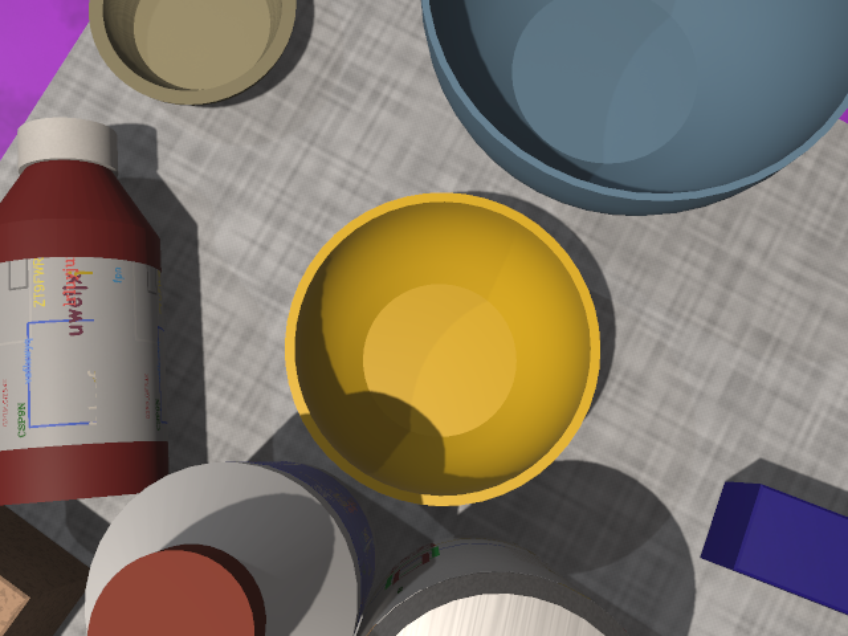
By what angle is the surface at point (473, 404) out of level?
approx. 0°
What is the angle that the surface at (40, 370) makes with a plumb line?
approx. 89°
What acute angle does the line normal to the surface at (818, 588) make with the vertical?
approx. 0°
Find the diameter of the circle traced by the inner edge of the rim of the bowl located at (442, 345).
approx. 9 cm
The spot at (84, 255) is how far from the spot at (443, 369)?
approx. 12 cm
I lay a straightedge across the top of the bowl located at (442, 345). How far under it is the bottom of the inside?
approx. 4 cm
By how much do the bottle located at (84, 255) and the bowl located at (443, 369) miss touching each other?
approx. 4 cm
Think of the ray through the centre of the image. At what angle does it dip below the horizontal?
approx. 81°
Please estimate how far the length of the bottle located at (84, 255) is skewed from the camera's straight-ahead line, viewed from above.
approx. 6°
